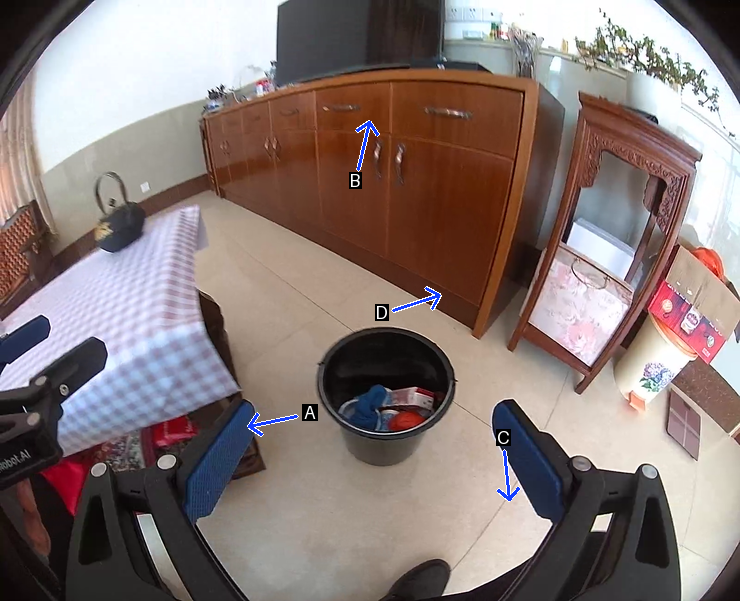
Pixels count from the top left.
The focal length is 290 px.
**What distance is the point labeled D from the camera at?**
Approx. 0.933 metres.

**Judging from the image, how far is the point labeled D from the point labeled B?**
Approx. 0.617 metres.

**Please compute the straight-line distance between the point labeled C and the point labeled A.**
Approx. 0.662 metres.

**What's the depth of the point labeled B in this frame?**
Approx. 0.731 metres.

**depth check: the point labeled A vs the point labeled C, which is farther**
The point labeled C.

